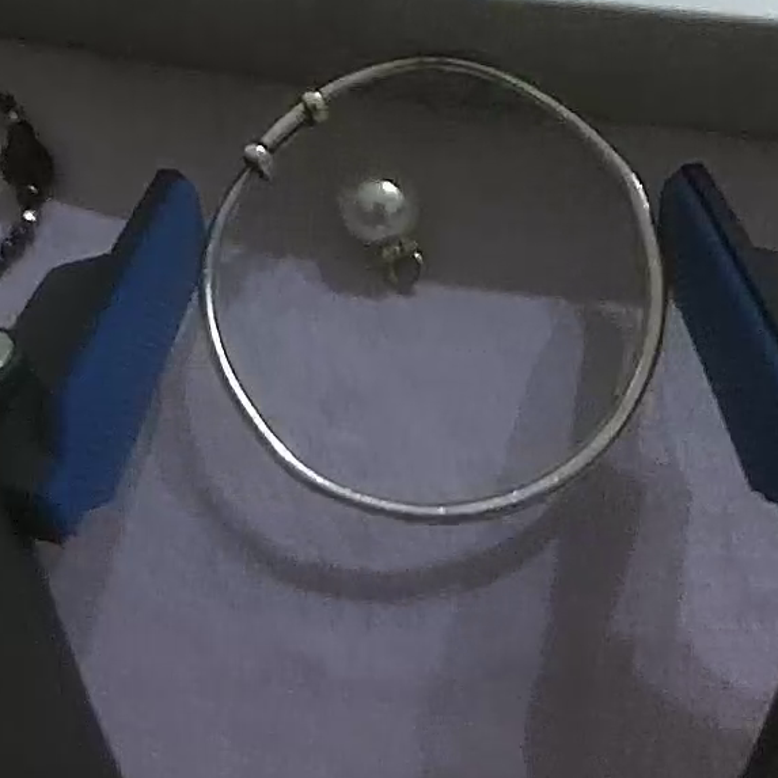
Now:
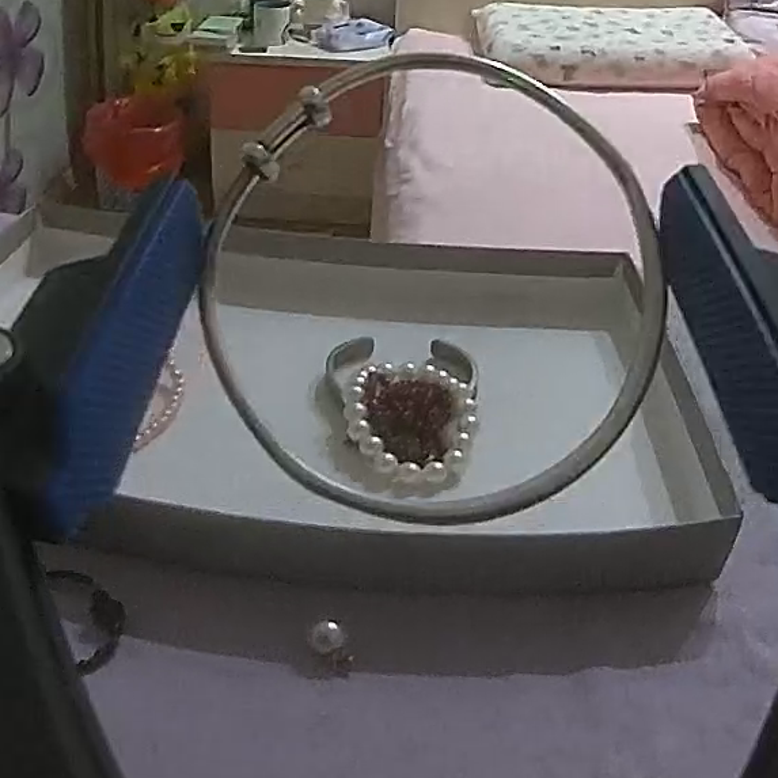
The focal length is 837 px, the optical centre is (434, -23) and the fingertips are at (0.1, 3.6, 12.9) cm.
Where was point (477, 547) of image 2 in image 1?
[663, 30]
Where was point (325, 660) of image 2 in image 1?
[374, 258]
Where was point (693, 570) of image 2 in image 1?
out of view
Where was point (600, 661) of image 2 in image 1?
out of view
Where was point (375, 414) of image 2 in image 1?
out of view
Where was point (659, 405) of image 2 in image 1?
out of view
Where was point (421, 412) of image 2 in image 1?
out of view
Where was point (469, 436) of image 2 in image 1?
out of view
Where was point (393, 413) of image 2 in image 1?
out of view
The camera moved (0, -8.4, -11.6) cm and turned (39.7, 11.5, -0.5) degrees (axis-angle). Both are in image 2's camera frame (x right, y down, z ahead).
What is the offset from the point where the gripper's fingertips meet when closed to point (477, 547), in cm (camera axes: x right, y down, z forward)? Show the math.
In image 1: (663, 30)
Lens distortion: too large to triangulate
Depth by eye: about 20.9 cm
Right of the camera: about 1.3 cm
Down from the camera: about 17.2 cm
From the fingertips = (right, down, depth) - fingertips = (1.3, 17.2, 20.9) - (0.1, 3.6, 12.9) = (1.2, 13.6, 8.0) cm
If I closed now, would that point be between the fingertips? no
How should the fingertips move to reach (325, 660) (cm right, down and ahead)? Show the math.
In image 1: (374, 258)
Lens distortion: too large to triangulate
Depth by eye: about 18.5 cm
Right of the camera: about -3.2 cm
Down from the camera: about 20.3 cm
From the fingertips = (right, down, depth) - fingertips = (-3.2, 20.3, 18.5) - (0.1, 3.6, 12.9) = (-3.3, 16.7, 5.6) cm
If I closed now, would that point be between the fingertips? no
